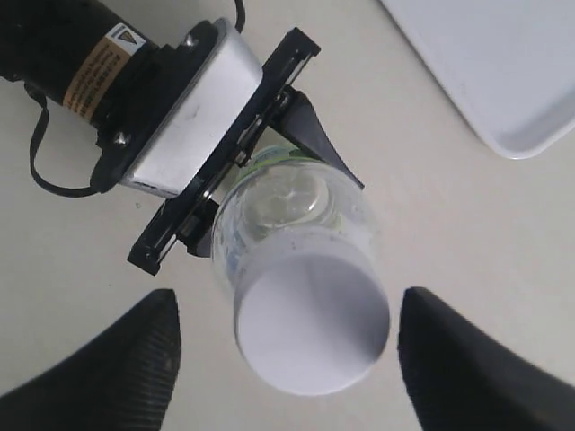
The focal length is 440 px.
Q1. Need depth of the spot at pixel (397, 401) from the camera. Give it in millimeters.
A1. I'd say 357mm.

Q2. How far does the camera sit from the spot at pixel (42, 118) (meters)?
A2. About 0.329m from the camera.

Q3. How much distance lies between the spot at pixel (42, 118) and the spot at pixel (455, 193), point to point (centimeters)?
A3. About 32.1cm, straight-line.

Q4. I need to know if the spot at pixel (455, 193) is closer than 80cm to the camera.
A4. Yes

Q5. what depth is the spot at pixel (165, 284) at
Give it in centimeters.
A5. Looks like 34.2cm.

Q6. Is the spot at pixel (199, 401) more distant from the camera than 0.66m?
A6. No

